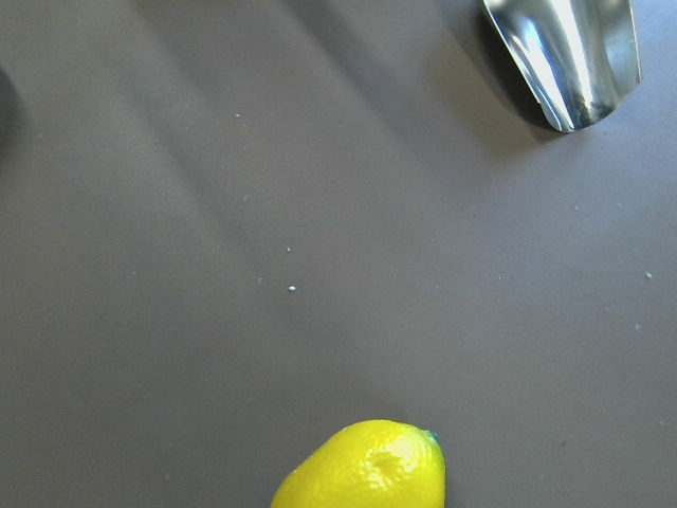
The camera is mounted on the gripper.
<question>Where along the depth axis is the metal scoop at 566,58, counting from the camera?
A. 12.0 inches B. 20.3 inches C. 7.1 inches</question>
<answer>A. 12.0 inches</answer>
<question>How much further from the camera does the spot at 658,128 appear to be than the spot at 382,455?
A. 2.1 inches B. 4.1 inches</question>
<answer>B. 4.1 inches</answer>
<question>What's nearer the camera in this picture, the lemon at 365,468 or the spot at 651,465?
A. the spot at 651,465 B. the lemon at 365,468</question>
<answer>B. the lemon at 365,468</answer>
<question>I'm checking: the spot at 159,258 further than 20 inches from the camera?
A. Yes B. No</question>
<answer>B. No</answer>
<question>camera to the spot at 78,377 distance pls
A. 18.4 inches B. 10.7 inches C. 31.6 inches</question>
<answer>B. 10.7 inches</answer>
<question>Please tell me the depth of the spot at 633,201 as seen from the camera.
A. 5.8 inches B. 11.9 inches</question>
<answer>B. 11.9 inches</answer>
